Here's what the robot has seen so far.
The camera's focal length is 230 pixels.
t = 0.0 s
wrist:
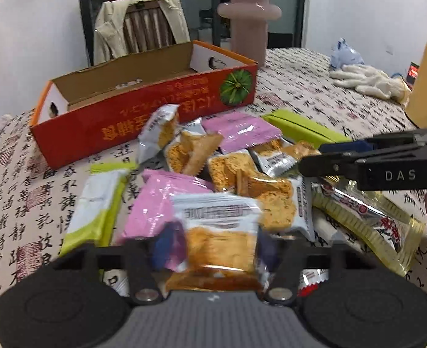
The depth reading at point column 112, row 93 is 40.0 centimetres.
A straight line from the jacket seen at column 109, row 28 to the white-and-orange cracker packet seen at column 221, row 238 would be 111.0 centimetres long.
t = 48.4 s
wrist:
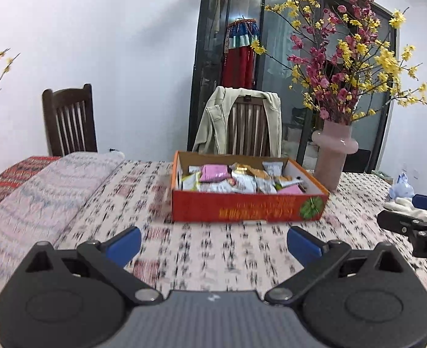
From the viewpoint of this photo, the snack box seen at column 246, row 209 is 41.6 centimetres away.
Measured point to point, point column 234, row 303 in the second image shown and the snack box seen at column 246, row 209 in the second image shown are 36.5 centimetres apart.
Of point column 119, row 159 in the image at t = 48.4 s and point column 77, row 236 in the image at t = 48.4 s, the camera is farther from point column 119, row 159 in the image at t = 48.4 s.
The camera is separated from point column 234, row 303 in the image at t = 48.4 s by 5.6 centimetres.
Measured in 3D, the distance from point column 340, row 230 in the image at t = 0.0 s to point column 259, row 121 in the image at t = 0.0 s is 14.2 centimetres.
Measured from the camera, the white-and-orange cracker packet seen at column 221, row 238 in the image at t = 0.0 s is 13.3 centimetres away.
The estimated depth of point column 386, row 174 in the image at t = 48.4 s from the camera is 220.4 centimetres.
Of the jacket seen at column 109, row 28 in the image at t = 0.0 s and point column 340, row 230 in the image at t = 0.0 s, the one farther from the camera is the jacket seen at column 109, row 28 in the image at t = 0.0 s.
